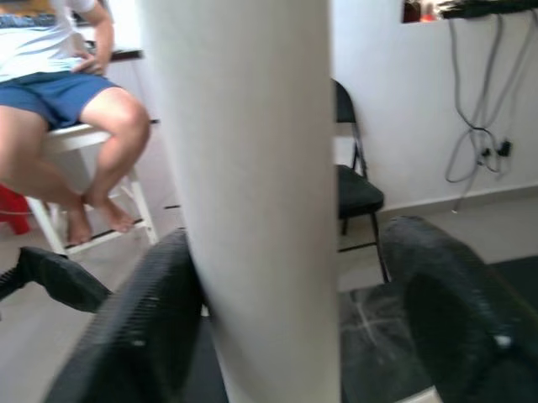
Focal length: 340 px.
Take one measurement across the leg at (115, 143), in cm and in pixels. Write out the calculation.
Physical span ~ 46.9 cm
Endpoints: (115, 87), (115, 229)
Apparent span = 229 - 87 = 142 px
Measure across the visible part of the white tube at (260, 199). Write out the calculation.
Physical span ~ 3.3 cm
Endpoints: (182, 204), (334, 195)
Apparent span = sqrt((334 - 182)**2 + (204 - 195)**2) = 152 px
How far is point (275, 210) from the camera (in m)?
0.067
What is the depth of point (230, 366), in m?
0.089
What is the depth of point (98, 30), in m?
1.096
